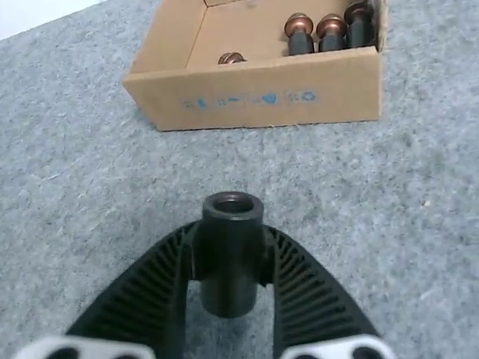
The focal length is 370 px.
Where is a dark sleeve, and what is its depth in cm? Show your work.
Position in the image: (233, 254)
Opposite edges: (191, 257), (268, 252)
Size in the image = sqrt((268 - 191)**2 + (257 - 252)**2) = 77 px
True size ~ 2.4 cm
Depth = focal length * true size / size in the image = 370 * 2.4 / 77 = 11.5 cm
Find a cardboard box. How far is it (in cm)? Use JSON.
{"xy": [257, 99], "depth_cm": 22.1}
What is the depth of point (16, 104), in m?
0.363
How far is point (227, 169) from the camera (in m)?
0.234
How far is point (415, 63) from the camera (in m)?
0.232
